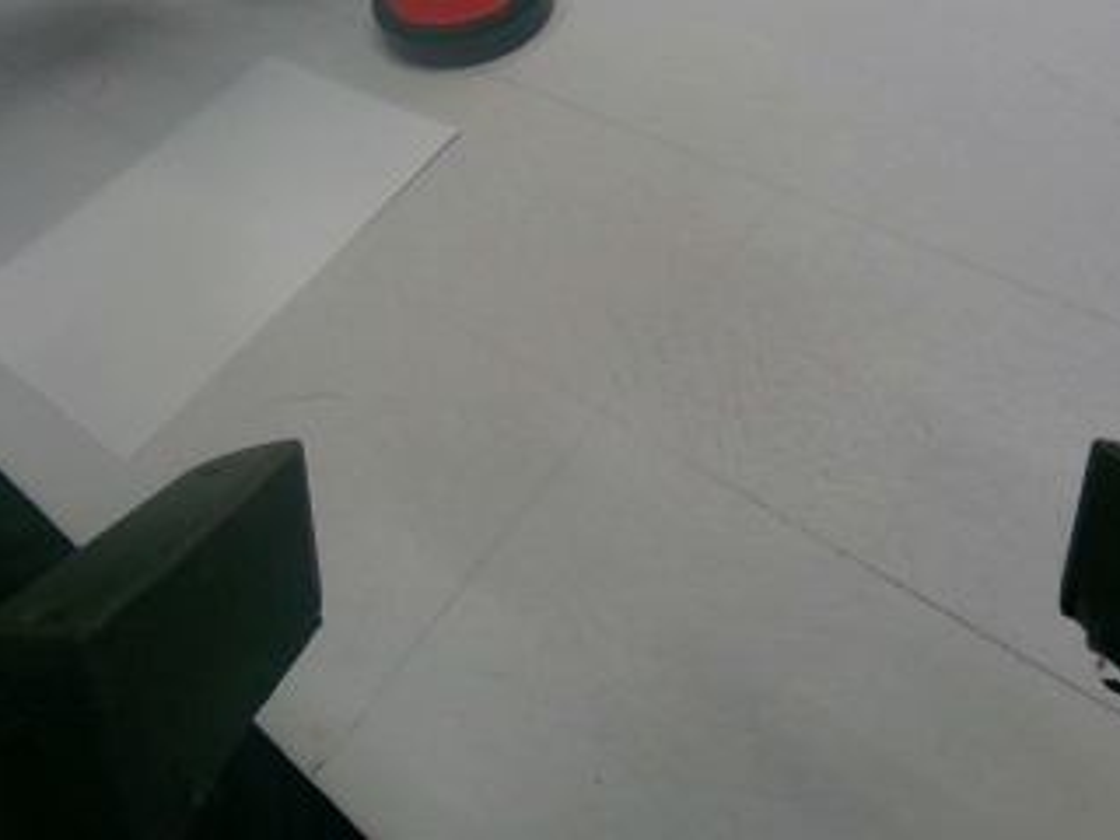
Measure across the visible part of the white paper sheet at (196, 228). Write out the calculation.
Actual span ≈ 14.4 cm
Endpoints: (38, 386), (338, 87)
Span in pixels = sqrt((338 - 38)^2 + (386 - 87)^2) = 424 px
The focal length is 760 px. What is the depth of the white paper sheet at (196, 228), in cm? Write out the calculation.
Depth = focal length * actual span / span in pixels = 760 * 14.4 / 424 = 25.8 cm
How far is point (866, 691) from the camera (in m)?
0.158
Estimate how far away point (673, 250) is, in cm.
22.4
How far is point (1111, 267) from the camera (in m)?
0.202
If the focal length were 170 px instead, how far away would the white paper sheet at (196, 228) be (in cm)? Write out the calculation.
Depth = focal length * actual span / span in pixels = 170 * 14.4 / 424 = 5.8 cm
